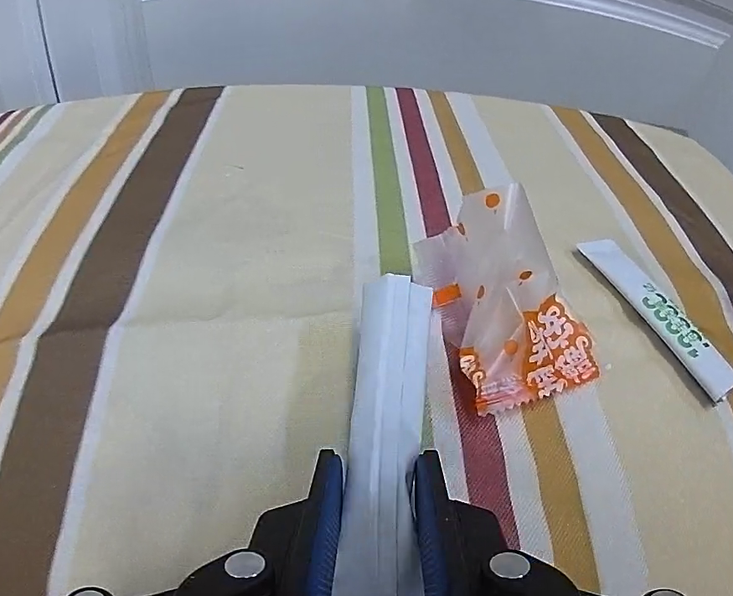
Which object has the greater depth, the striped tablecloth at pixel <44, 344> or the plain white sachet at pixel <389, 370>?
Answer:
the striped tablecloth
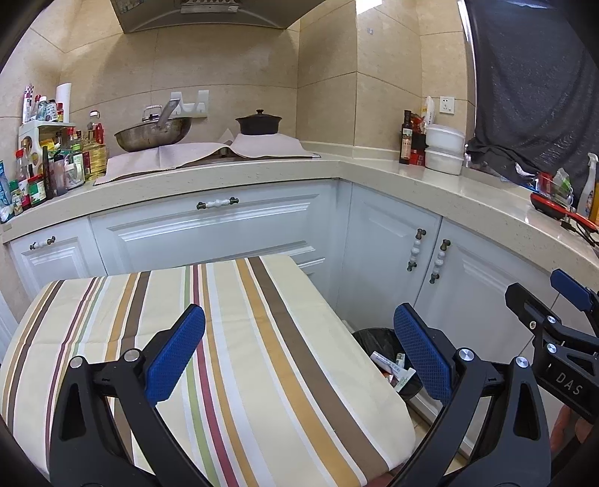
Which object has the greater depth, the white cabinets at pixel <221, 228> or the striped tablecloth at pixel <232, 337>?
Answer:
the white cabinets
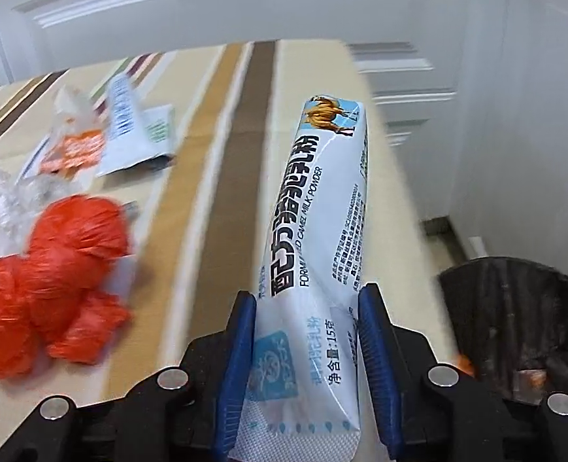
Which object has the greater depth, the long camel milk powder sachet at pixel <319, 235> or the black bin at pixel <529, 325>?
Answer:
the black bin
